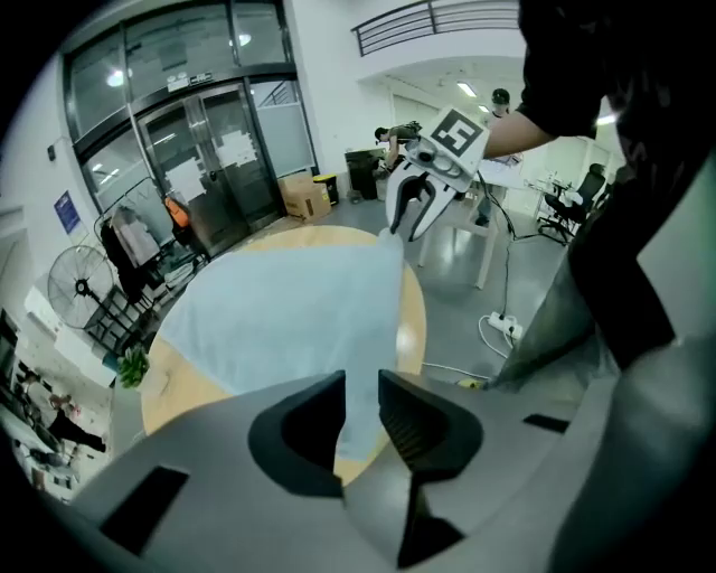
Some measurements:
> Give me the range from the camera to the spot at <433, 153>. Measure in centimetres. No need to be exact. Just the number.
18
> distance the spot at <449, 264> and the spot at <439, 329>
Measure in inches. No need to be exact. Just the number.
26
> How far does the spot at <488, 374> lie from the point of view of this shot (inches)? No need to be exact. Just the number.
28
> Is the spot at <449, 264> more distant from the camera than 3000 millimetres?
No
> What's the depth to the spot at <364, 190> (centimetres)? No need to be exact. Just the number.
281
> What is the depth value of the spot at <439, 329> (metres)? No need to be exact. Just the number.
0.95
